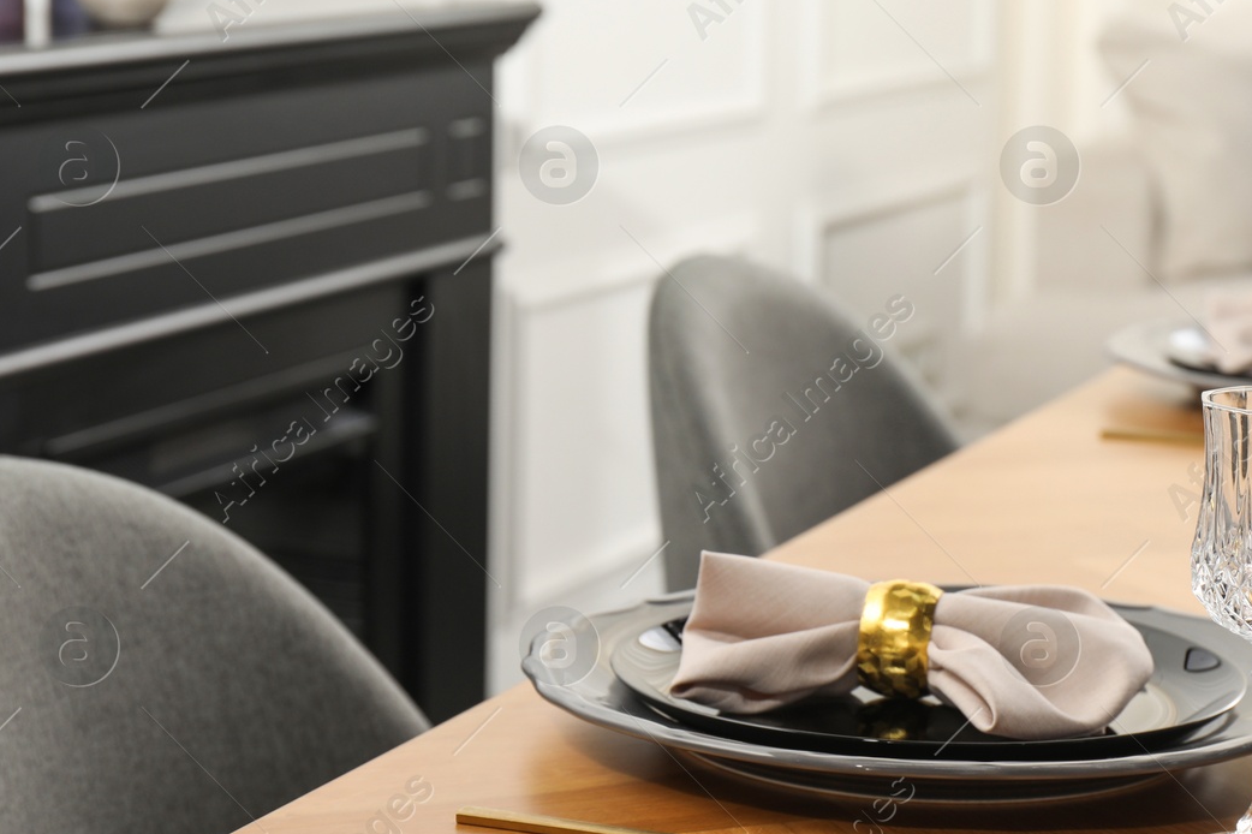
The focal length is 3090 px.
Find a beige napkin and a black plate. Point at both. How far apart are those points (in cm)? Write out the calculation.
Beige napkin: at (969, 647), depth ≈ 107.4 cm
Black plate: at (947, 731), depth ≈ 107.8 cm
Difference in the image plane ≈ 3.1 cm
Depth difference = 107.8 - 107.4 = 0.4 cm
Distance = sqrt(difference in the image plane^2 + depth difference^2) = sqrt(3.1^2 + 0.4^2) = 3.1 cm
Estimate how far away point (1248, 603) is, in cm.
102.2
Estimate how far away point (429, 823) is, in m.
1.050
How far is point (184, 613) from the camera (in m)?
1.264
